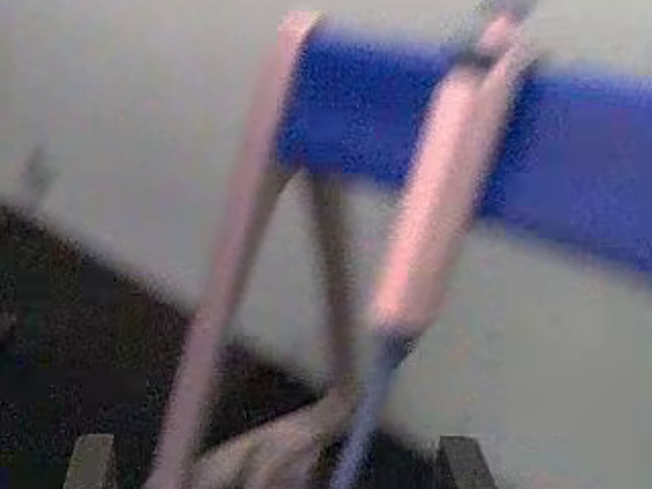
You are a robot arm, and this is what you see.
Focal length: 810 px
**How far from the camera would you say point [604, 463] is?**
46.0 centimetres

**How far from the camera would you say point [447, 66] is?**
35.0 centimetres

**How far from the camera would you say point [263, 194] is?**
41.3 centimetres

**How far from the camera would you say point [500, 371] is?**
49.4 centimetres

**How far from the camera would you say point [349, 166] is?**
38.1 centimetres

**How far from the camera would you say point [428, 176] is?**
31.6 centimetres

